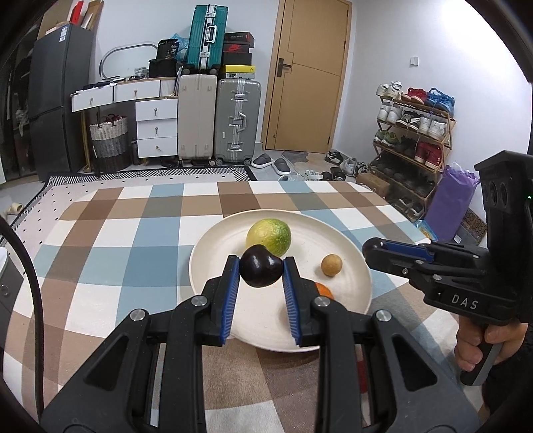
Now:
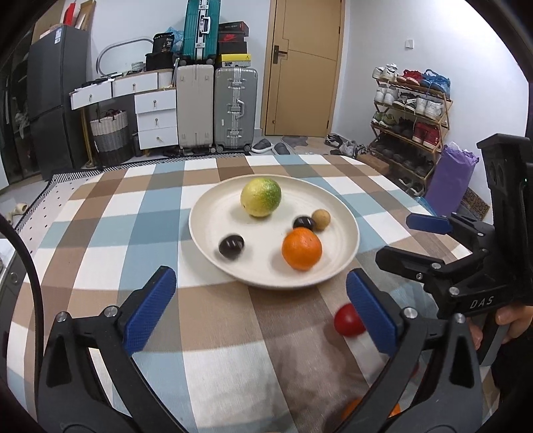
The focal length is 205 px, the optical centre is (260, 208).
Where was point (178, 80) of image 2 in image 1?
[180, 89]
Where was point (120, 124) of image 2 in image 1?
[119, 130]
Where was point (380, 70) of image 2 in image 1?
[384, 87]
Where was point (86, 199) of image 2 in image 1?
[77, 221]
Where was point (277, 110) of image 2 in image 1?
[278, 124]
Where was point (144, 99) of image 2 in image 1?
[145, 106]
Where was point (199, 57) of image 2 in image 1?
[203, 67]
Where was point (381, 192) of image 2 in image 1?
[389, 225]
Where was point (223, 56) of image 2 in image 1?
[227, 66]
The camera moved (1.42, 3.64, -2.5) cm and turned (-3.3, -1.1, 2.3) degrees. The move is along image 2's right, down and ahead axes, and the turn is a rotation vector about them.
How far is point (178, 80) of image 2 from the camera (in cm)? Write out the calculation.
Same point in image 1: (180, 89)
Lens distortion: too large to triangulate
Depth ≈ 124.9 cm
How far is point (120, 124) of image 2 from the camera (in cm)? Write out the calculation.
Same point in image 1: (119, 130)
Lens distortion: too large to triangulate
Depth ≈ 127.5 cm
